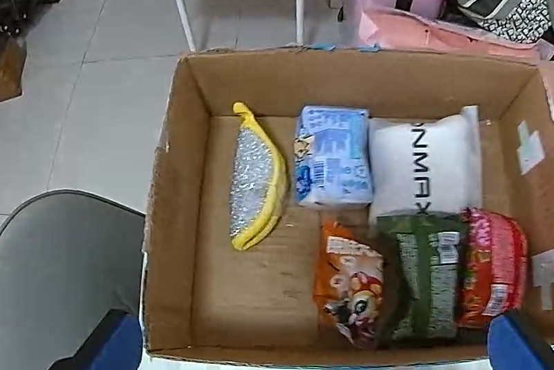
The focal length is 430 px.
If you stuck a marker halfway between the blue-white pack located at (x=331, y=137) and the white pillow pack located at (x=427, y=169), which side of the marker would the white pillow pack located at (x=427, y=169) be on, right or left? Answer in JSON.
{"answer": "right"}
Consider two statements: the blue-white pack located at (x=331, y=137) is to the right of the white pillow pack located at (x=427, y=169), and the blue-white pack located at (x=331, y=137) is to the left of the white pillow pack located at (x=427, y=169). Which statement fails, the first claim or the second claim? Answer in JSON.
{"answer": "the first claim"}
